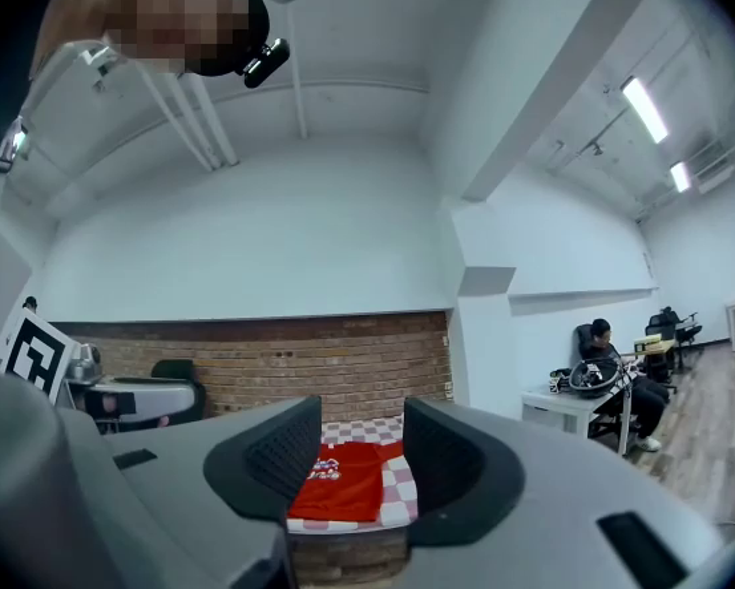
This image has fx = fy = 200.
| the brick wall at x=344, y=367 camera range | 47.2 inches. |
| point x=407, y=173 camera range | 58.8 inches. |
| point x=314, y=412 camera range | 3.8 inches. |
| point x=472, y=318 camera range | 45.7 inches. |
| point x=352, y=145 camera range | 60.2 inches. |
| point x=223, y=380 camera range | 42.7 inches. |
